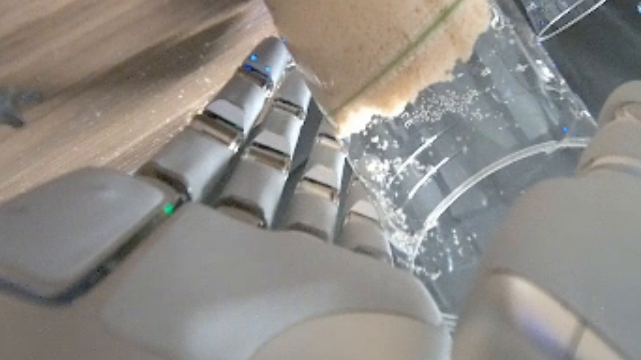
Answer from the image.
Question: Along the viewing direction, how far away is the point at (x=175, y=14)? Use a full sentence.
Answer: The camera sees the point at (x=175, y=14) at a depth of 13.7 centimetres.

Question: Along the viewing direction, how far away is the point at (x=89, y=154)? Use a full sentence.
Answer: The camera sees the point at (x=89, y=154) at a depth of 21.3 centimetres.

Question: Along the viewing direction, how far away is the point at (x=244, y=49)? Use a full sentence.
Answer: The camera sees the point at (x=244, y=49) at a depth of 22.7 centimetres.

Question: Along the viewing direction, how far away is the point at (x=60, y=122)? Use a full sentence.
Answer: The camera sees the point at (x=60, y=122) at a depth of 15.6 centimetres.

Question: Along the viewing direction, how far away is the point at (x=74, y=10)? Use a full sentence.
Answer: The camera sees the point at (x=74, y=10) at a depth of 10.2 centimetres.

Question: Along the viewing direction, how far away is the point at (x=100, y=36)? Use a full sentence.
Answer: The camera sees the point at (x=100, y=36) at a depth of 12.0 centimetres.

